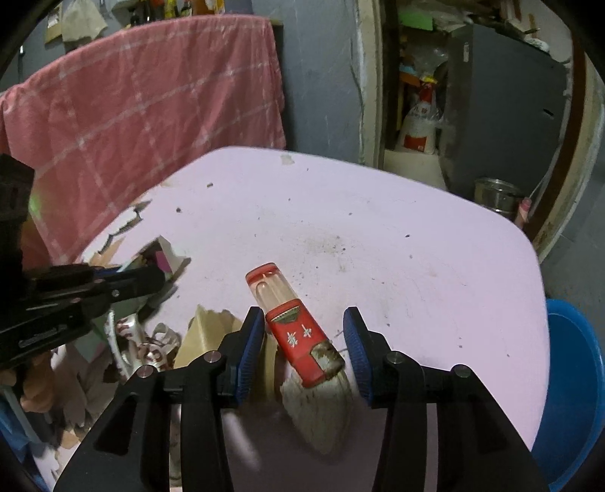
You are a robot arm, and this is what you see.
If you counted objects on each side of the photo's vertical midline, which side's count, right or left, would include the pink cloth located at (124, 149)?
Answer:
left
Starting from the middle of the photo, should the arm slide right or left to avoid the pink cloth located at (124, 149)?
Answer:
right
